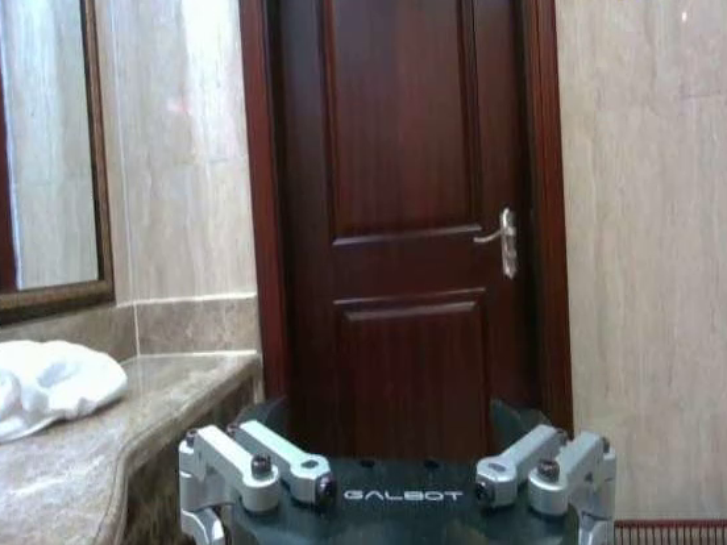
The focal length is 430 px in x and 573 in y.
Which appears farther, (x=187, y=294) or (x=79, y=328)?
(x=187, y=294)

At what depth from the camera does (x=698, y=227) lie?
1.10 metres

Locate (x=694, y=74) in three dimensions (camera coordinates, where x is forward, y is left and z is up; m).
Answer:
(1.090, -0.853, 0.383)

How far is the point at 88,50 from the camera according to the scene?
112.6 cm

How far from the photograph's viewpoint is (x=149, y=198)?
126.2cm

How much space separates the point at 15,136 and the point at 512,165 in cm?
148.0

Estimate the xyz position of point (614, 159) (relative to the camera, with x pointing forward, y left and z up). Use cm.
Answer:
(111.8, -66.0, 22.3)

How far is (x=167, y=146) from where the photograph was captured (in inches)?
49.39

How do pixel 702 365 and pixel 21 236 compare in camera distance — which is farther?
pixel 21 236

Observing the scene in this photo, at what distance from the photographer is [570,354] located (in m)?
1.14

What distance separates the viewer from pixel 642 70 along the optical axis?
1.10 metres

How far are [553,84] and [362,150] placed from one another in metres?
0.54

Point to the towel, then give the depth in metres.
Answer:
(26,389), 0.731 metres

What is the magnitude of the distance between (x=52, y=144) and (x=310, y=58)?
79.5cm

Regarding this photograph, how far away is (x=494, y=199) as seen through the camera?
1.25 meters

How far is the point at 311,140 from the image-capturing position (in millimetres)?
1302

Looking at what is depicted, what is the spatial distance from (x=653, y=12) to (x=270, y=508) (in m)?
1.36
